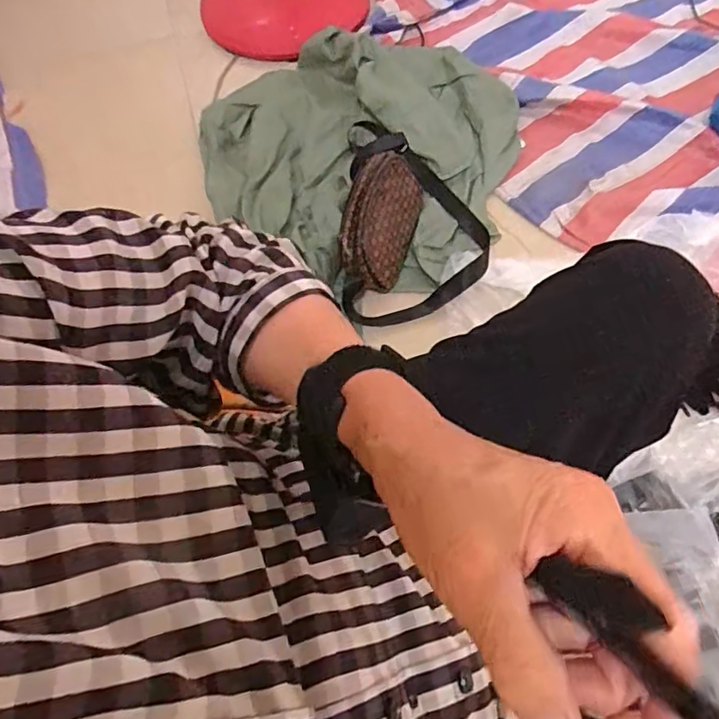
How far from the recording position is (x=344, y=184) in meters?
1.012

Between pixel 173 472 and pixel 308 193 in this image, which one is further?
pixel 308 193

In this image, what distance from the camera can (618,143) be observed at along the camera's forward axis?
1030 mm

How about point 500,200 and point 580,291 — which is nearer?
point 580,291

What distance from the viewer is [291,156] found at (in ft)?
3.684

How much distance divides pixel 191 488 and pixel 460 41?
4.271 feet

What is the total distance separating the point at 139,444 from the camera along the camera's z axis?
0.775 ft

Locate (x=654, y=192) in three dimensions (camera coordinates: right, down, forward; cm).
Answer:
(55.4, -31.3, 94.7)

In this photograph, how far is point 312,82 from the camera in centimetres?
113.8

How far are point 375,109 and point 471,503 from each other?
104.0 centimetres

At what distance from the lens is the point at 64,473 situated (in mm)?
225

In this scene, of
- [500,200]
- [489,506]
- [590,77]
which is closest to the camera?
[489,506]

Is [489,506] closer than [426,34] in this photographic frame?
Yes

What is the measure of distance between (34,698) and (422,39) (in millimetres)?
1416

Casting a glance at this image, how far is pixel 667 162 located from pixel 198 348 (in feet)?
3.457

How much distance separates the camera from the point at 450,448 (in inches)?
8.55

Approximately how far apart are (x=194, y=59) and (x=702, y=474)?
1.334 metres

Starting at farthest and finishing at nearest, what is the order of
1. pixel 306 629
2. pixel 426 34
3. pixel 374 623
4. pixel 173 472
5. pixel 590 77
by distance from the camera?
pixel 426 34 > pixel 590 77 > pixel 374 623 > pixel 306 629 > pixel 173 472

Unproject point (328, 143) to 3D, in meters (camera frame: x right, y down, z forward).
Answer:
(-0.063, -0.453, 1.106)

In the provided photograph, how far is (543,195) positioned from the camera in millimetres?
994

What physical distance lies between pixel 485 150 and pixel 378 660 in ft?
3.170

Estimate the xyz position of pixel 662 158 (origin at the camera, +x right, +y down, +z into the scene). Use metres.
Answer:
(0.613, -0.404, 1.004)

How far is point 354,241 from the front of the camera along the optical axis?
2.815 ft
